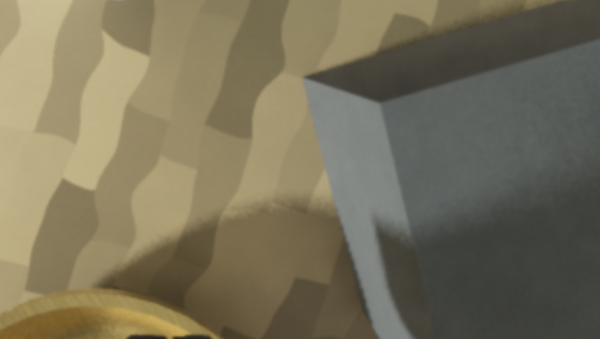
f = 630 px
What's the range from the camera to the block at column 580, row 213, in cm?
10.6 cm
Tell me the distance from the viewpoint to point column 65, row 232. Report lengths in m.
0.155 m
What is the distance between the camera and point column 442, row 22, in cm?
16.2 cm
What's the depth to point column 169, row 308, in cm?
13.8 cm
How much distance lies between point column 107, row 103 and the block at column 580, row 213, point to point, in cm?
10.2 cm
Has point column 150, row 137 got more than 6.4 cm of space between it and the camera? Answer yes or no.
yes
